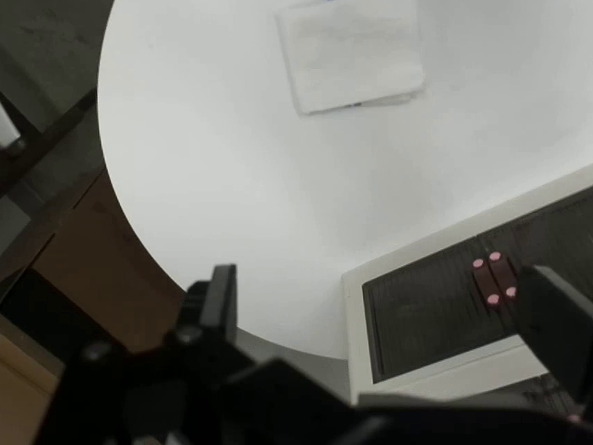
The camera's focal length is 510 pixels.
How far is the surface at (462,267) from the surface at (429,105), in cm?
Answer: It's about 23.6 cm.
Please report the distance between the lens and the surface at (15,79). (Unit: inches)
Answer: 67.7 in.
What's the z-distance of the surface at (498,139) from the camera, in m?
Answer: The depth is 0.742 m.
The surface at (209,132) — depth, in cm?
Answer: 76.8 cm or so.
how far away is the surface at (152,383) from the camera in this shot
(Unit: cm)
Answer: About 10.7 cm.
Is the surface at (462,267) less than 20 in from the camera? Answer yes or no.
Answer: no
